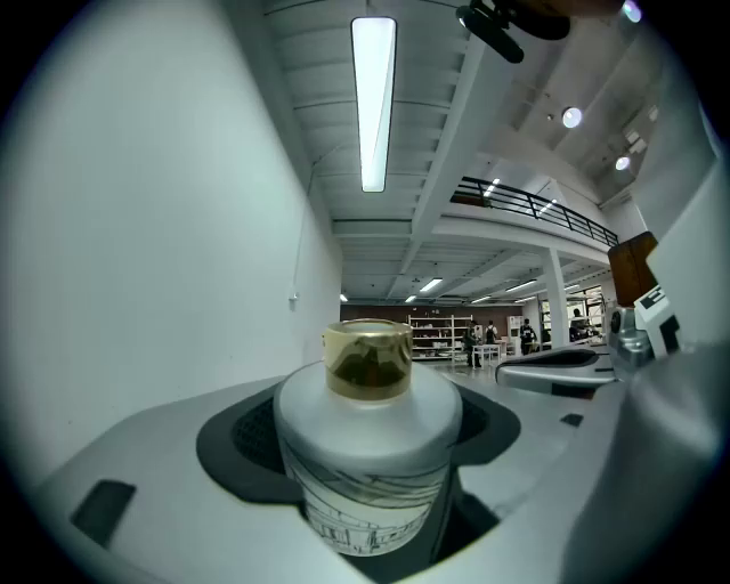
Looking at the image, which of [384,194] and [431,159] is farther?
[384,194]

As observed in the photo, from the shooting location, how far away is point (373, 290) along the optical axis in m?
5.196

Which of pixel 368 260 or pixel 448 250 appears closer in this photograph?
pixel 448 250

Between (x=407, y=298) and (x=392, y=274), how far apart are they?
55.65 inches

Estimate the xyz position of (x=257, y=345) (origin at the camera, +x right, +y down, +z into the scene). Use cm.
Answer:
(-52.8, 26.4, 75.5)

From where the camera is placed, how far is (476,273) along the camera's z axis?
13.074 ft

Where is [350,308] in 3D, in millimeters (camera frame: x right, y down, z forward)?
(-438, 558, 5746)

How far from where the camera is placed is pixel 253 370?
27.91 inches

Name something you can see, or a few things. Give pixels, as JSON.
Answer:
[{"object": "small bottle", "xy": [368, 451]}]

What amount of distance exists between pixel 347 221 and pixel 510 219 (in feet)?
8.102

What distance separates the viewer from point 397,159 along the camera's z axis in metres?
1.334

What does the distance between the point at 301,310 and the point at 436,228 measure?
76.64 inches

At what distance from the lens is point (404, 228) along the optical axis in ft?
7.517

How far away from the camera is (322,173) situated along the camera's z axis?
1505mm

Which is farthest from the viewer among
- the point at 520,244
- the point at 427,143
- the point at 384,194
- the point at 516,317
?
the point at 516,317

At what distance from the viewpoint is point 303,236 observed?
4.376 feet

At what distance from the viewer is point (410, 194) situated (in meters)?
1.777

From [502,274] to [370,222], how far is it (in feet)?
13.747
